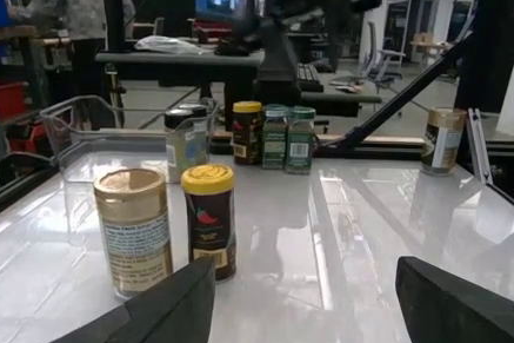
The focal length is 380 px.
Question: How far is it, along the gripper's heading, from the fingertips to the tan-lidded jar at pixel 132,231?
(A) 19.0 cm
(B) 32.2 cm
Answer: A

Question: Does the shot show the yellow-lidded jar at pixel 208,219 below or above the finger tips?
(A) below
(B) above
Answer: B

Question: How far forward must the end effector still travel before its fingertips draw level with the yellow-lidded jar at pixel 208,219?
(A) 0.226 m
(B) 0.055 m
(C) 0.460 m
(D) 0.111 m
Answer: A

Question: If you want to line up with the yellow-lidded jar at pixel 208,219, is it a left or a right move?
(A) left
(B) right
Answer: A

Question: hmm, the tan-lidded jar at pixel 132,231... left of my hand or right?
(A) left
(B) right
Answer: A

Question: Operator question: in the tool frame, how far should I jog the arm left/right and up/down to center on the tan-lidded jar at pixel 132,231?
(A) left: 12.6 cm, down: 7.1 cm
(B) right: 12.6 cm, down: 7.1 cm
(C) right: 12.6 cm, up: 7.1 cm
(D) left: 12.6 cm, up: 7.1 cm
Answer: A

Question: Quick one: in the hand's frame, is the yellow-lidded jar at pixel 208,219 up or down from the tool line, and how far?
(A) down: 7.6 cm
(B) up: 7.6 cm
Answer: A

